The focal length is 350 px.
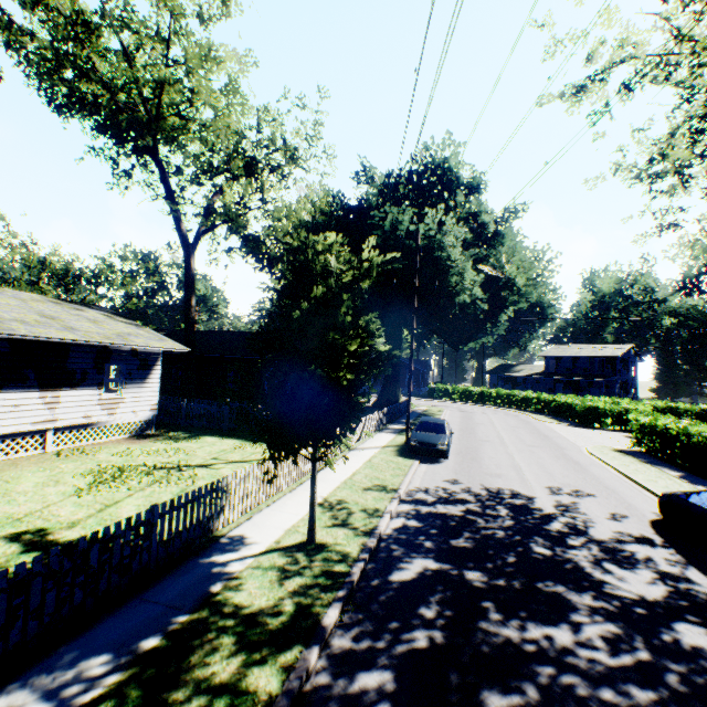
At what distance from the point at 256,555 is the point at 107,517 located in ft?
14.4

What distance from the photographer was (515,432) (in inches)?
1032

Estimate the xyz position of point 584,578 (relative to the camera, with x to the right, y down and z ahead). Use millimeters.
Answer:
(4810, 4673, 7348)

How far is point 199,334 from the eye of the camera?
3114 centimetres

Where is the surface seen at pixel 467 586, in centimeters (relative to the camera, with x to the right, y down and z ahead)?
(222, 451, 685)

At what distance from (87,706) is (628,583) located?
9237 millimetres

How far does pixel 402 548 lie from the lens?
8.16 meters

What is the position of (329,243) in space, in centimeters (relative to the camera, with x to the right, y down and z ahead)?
(-51, -238, 766)

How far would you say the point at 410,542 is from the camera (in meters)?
8.45

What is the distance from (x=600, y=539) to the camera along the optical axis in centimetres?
920

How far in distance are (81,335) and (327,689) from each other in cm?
1535

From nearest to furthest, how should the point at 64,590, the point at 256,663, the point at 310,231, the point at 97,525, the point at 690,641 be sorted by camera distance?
1. the point at 256,663
2. the point at 64,590
3. the point at 690,641
4. the point at 97,525
5. the point at 310,231

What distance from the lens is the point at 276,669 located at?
4.59m

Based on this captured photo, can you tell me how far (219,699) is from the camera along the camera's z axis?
414cm

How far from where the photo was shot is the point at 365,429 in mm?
20516

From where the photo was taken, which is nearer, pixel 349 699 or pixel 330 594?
pixel 349 699

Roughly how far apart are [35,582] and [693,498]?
14.2 metres

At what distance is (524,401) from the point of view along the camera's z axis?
45500 mm

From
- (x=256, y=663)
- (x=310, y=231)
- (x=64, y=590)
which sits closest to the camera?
(x=256, y=663)

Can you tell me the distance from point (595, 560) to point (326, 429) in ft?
22.8

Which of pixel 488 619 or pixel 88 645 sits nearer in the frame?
pixel 88 645

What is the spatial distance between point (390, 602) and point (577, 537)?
602cm

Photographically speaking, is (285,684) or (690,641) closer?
(285,684)
